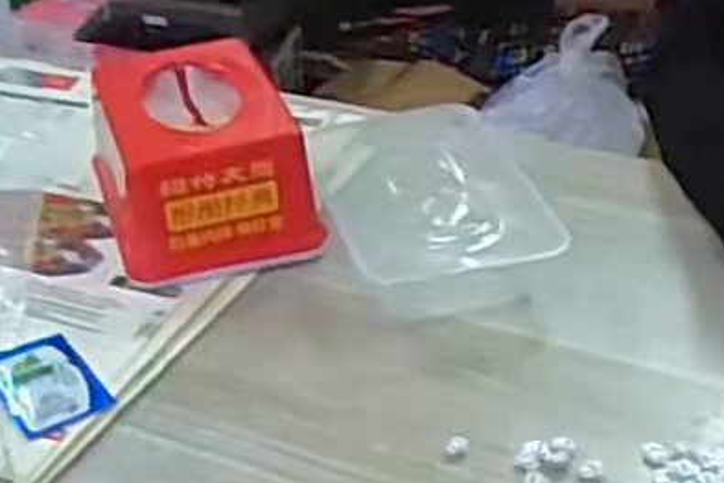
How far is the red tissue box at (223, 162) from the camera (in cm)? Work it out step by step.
Endpoints: (206, 41), (205, 277)
Actual size ≈ 13.5 cm
Size in the image = √((206 - 205)² + (277 - 41)²) = 236 px
Focal length ≈ 1160 px
Distance = focal length · actual size / size in the image = 1160 · 13.5 / 236 = 66.4 cm
